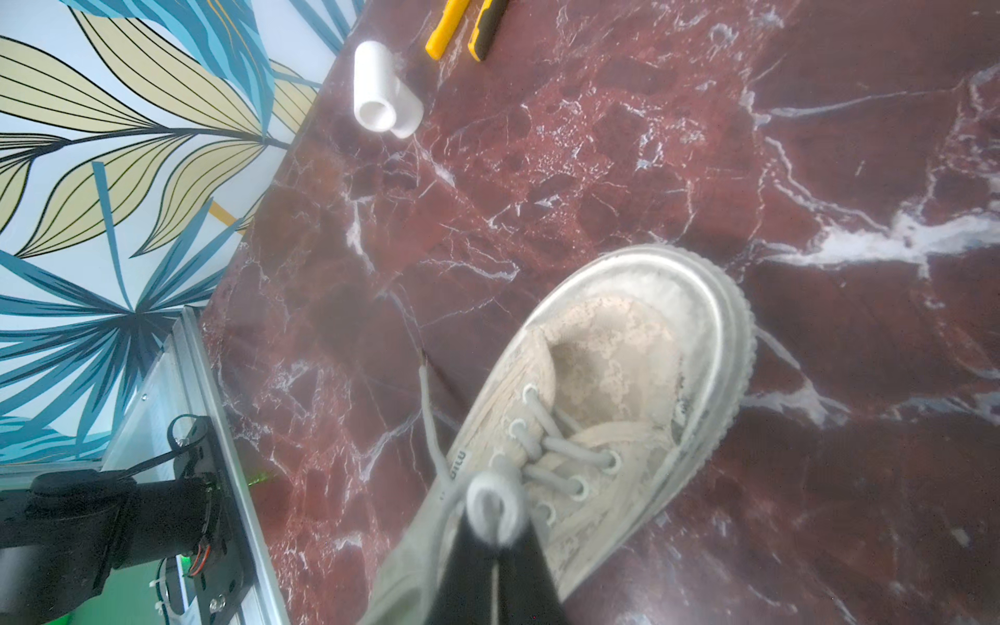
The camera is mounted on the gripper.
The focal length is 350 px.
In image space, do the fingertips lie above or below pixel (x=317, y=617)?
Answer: above
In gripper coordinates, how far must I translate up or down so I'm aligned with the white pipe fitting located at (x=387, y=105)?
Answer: up by 3.8 inches
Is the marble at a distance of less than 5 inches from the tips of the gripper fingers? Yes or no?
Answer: no
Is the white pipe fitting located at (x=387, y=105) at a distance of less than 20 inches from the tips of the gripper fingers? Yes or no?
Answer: yes
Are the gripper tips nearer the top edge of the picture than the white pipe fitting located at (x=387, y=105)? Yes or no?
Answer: no
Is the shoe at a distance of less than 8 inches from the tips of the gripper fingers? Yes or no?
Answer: yes
